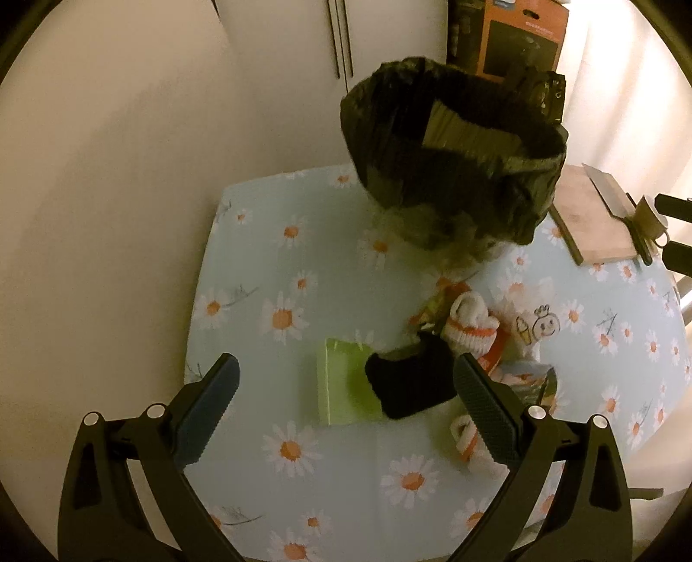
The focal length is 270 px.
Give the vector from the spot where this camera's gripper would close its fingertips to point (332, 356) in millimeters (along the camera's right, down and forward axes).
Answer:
(-12, 36, 114)

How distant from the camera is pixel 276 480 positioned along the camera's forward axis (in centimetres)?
22.1

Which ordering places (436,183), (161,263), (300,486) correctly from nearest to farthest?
1. (436,183)
2. (300,486)
3. (161,263)

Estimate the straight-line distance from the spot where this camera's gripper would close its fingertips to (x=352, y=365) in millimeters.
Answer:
144

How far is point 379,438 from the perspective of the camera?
0.239m

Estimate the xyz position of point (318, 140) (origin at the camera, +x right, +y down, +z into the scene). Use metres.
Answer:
(-0.142, -0.758, 1.292)

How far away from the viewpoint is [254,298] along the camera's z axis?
333mm

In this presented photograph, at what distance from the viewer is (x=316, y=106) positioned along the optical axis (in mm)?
1109

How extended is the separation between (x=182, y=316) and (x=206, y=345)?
8.5 centimetres

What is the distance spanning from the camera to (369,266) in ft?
1.114

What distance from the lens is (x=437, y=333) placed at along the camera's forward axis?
25.7cm

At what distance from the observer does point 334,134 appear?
4.158 ft

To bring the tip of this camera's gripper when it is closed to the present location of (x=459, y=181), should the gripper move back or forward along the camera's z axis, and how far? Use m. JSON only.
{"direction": "forward", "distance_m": 0.043}

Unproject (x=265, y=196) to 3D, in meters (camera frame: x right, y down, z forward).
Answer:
(-0.136, -0.144, 0.427)

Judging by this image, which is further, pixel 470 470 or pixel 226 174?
pixel 226 174

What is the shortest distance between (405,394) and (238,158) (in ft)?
2.141

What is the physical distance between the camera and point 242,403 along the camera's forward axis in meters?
0.267

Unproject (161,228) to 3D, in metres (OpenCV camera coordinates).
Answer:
(-0.269, -0.078, 0.319)

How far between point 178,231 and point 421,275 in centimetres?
36.9

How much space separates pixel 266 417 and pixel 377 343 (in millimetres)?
151

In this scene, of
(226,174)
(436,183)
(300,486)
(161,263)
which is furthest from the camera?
(226,174)

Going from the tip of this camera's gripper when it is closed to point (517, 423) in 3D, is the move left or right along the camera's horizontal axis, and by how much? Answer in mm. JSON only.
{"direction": "right", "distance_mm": 52}

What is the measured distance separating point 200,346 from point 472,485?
36.5cm

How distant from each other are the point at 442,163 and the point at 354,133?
9.3cm

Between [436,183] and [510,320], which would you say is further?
[510,320]

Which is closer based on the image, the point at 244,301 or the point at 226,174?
the point at 244,301

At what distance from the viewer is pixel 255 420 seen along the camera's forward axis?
0.257 meters
